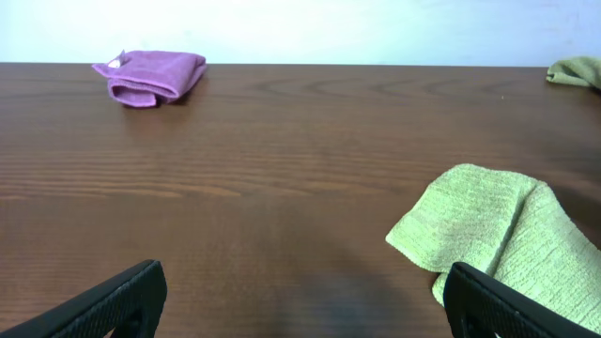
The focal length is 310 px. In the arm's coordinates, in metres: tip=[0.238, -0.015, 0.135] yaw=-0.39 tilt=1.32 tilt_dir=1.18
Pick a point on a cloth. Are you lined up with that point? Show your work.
Cloth: pixel (146, 75)
Spot straight below the gripper: below the image
Error right in the image ≈ -0.224 m
Error up in the image ≈ 0.366 m
Image right, in the arm's axes = (cos(yaw), sin(yaw)) = (cos(-0.39), sin(-0.39)) = (0.925, -0.380)
Image up, in the arm's axes = (-sin(yaw), cos(yaw)) = (0.380, 0.925)
Move = error right × image right + error up × image up = -0.224 × (0.925, -0.380) + 0.366 × (0.380, 0.925) = (-0.068, 0.424) m
Goal = tip + move = (0.238, -0.015) + (-0.068, 0.424) = (0.170, 0.409) m
Distance to move = √((-0.068)² + 0.424²) = 0.429 m
Lined up (within 0.02 m)? 0.429 ≥ 0.02, so no
